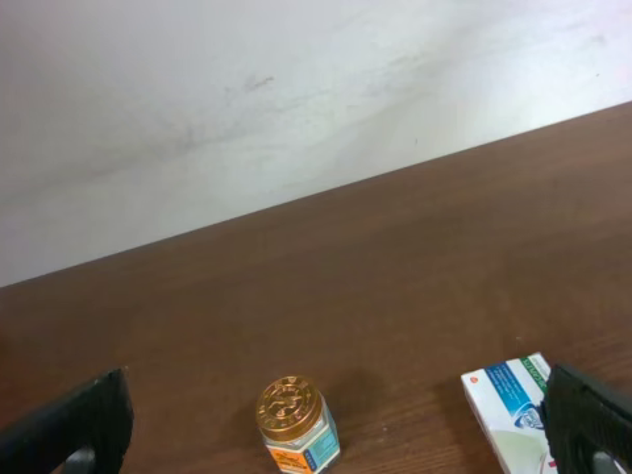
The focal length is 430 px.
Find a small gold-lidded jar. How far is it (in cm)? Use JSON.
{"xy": [296, 427], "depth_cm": 23.5}
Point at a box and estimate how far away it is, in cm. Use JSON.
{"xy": [504, 387], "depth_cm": 24.6}
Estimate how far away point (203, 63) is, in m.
0.531
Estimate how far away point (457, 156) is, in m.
0.609
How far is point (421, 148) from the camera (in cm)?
61.4
